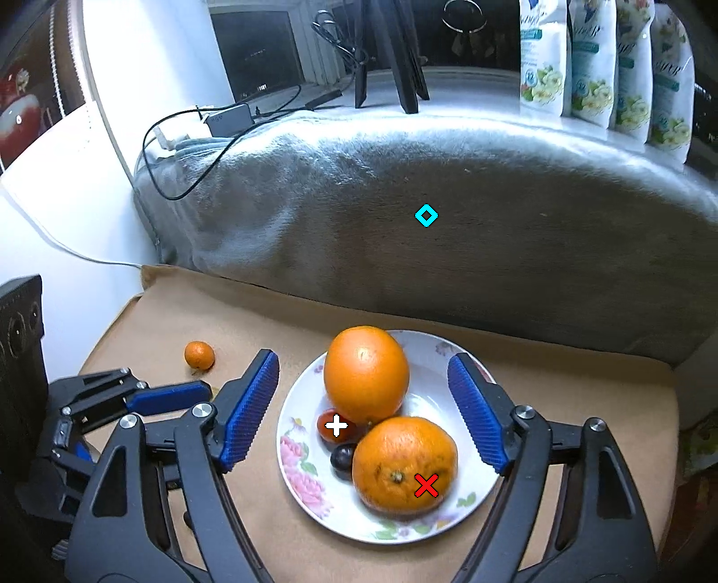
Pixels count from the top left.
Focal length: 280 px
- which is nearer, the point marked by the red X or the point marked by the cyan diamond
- The point marked by the red X.
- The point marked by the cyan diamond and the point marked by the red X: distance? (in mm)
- 171 mm.
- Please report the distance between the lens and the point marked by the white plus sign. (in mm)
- 189 mm.
